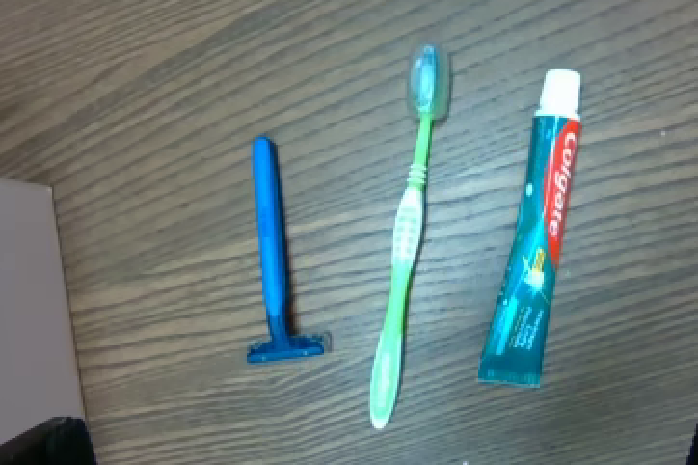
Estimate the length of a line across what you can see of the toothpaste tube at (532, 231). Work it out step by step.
Real size: about 14.5 cm
Edges: (508, 383), (558, 70)
Size in the image = sqrt((558 - 508)^2 + (383 - 70)^2) = 317 px
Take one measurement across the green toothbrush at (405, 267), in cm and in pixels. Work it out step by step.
Real size: about 18.3 cm
Edges: (386, 421), (434, 47)
Size in the image = sqrt((434 - 386)^2 + (421 - 47)^2) = 377 px
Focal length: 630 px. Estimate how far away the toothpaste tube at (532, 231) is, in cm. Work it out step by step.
Distance from the camera = focal length * real size / size in the image = 630 * 14.5 / 317 = 28.8 cm
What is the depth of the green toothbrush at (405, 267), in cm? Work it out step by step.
Distance from the camera = focal length * real size / size in the image = 630 * 18.3 / 377 = 30.6 cm
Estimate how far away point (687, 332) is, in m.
0.285
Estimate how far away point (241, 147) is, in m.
0.337
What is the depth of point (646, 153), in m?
0.294
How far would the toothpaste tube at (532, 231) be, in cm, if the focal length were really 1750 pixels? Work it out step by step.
Distance from the camera = focal length * real size / size in the image = 1750 * 14.5 / 317 = 80.0 cm
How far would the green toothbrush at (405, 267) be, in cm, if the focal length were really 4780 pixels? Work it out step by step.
Distance from the camera = focal length * real size / size in the image = 4780 * 18.3 / 377 = 232.0 cm
